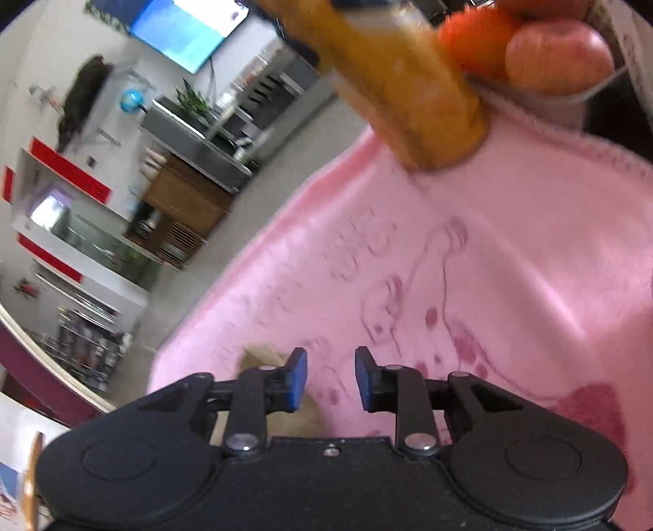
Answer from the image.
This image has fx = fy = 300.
Q1. Camera-to-point (209, 233) range?
[A] 10.79 m
[B] 4.93 m
[C] 2.25 m
[D] 1.03 m
A1. C

Q2. Give me the depth of point (122, 171).
[A] 2.02 m
[B] 2.88 m
A2. A

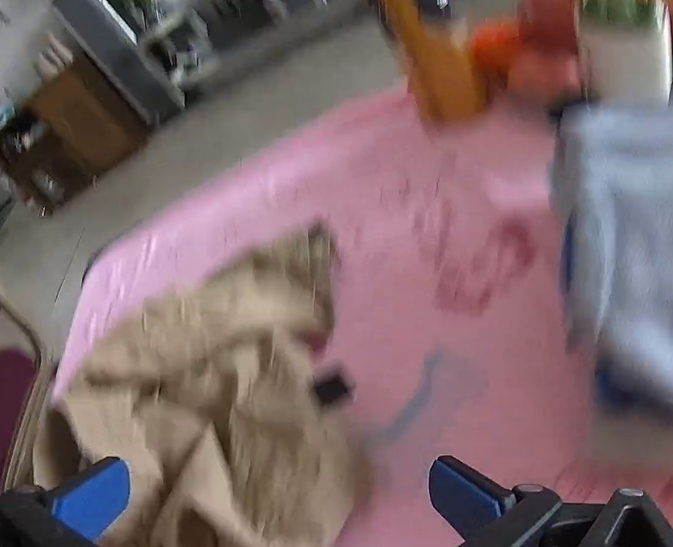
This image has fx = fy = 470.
Q3. Camera-to-point (472, 437) range?
[A] 0.28 m
[B] 0.61 m
A3. A

Q4. Give me the depth of point (164, 277).
[A] 0.57 m
[B] 1.68 m
[C] 0.98 m
A4. A

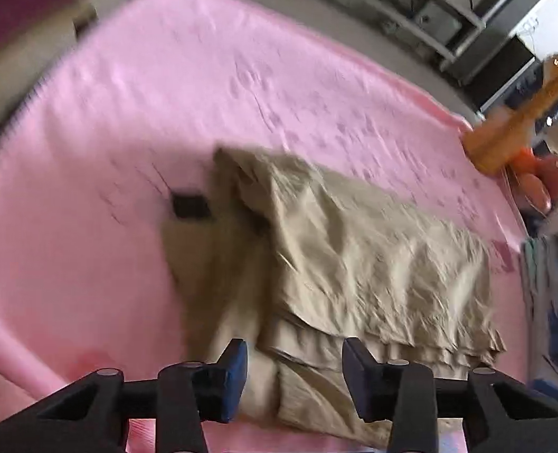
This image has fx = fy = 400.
Q5. Camera-to-point (275, 365) range?
[A] 0.19 m
[B] 0.12 m
A5. A

Q6. Give me the depth of point (100, 270).
[A] 0.21 m
[B] 0.07 m
[C] 0.12 m
A6. A

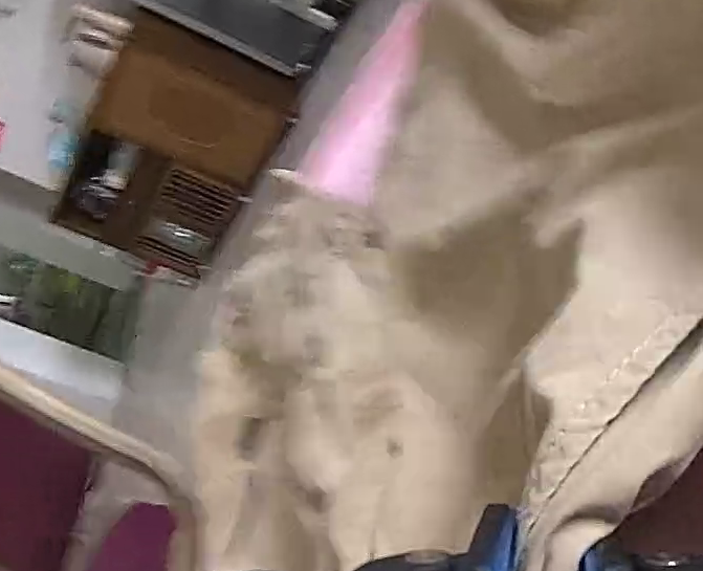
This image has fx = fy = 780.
Q7. Camera-to-point (269, 29) range?
[A] 11.24 m
[B] 6.74 m
[C] 2.43 m
[D] 4.04 m
A7. C

Q8. Give me the depth of point (256, 74).
[A] 2.51 m
[B] 5.48 m
A8. A

